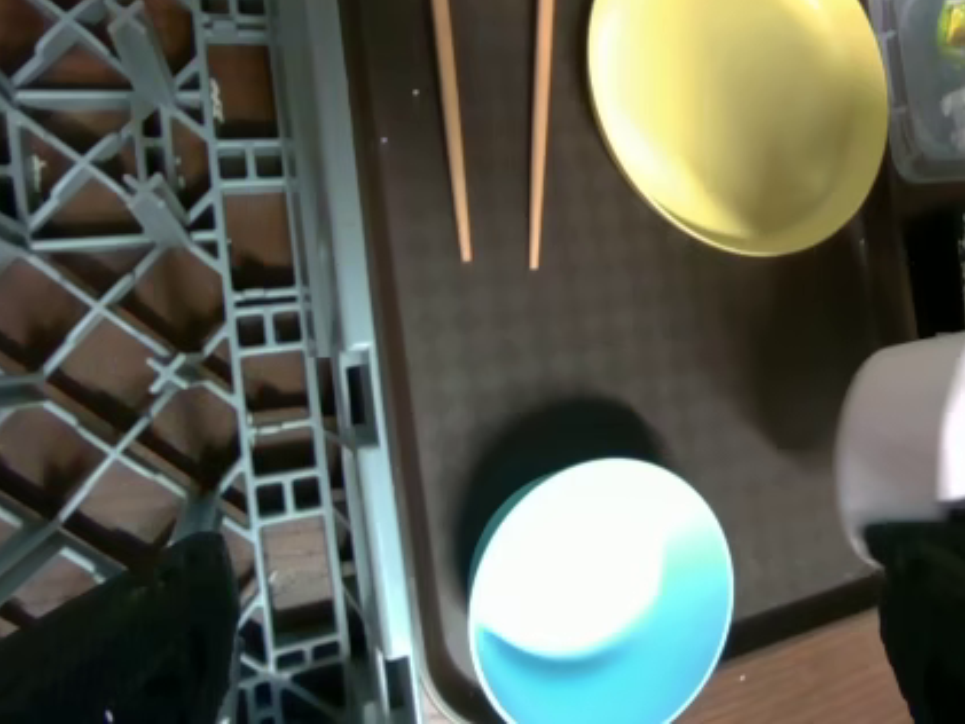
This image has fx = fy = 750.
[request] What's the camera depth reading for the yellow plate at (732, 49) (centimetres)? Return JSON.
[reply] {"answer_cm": 40.1}
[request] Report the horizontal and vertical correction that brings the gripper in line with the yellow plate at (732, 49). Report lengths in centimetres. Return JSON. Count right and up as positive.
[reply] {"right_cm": 9.1, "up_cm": 2.4}
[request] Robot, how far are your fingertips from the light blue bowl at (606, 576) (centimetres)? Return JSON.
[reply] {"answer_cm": 27.3}
